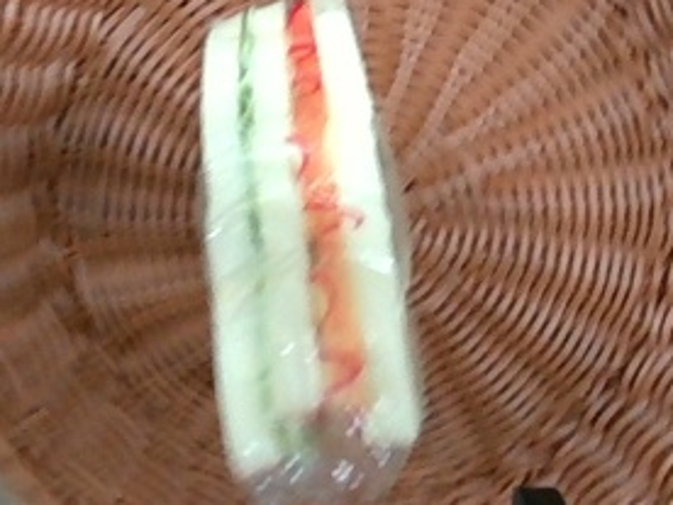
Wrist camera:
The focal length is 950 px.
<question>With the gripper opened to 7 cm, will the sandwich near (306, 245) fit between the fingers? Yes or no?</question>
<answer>Yes.</answer>
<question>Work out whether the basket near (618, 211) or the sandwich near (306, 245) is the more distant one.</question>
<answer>The basket lies farther out.</answer>
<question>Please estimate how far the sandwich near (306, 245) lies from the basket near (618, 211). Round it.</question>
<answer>I'd say 13 cm.</answer>
